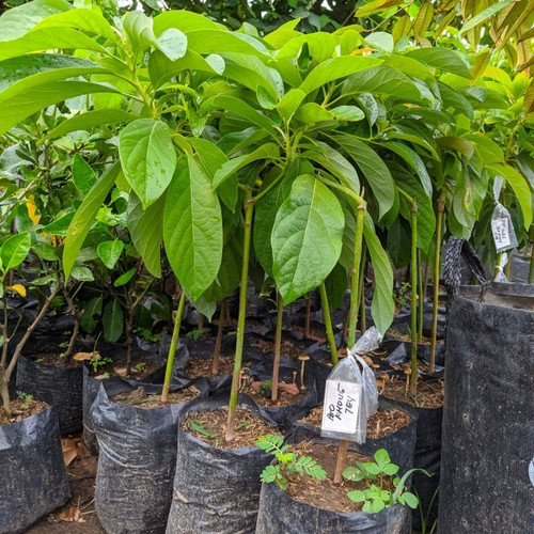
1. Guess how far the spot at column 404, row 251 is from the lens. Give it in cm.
Depth: 148.1 centimetres.
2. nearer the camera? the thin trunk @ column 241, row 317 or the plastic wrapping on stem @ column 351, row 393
The plastic wrapping on stem is closer to the camera.
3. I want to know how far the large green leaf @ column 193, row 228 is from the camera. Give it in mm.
Estimated at 1024 millimetres.
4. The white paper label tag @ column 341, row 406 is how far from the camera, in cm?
Looks like 102.5 centimetres.
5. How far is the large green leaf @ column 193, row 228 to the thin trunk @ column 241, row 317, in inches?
About 8.5 inches.
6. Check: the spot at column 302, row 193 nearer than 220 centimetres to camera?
Yes
